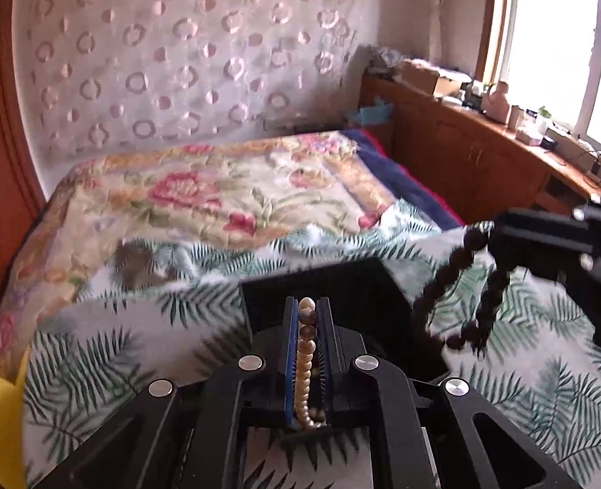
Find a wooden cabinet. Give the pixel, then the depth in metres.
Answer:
(488, 158), 1.171 metres

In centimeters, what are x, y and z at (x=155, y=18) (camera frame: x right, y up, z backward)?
(-88.1, 133.0, -117.3)

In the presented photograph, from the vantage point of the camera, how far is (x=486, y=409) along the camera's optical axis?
0.055m

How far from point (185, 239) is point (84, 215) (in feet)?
1.324

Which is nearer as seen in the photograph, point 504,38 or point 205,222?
point 205,222

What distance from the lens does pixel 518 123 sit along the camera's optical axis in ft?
3.609

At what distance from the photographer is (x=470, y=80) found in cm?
138.6

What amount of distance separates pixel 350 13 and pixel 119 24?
1533 millimetres

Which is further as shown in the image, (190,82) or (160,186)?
(190,82)

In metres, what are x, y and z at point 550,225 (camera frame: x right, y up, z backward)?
(0.120, 0.008, -0.101)

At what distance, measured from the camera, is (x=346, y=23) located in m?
1.576

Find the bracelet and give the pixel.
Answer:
(464, 290)

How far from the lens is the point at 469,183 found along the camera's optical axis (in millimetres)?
1322

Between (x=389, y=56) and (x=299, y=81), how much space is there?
676 mm

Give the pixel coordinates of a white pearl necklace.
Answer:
[303, 366]

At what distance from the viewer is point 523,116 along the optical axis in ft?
3.504

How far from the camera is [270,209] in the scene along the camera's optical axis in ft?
2.916

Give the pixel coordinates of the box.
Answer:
[321, 290]

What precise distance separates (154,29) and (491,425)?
199.9 cm

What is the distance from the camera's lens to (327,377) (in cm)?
7.7

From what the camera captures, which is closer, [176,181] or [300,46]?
[176,181]
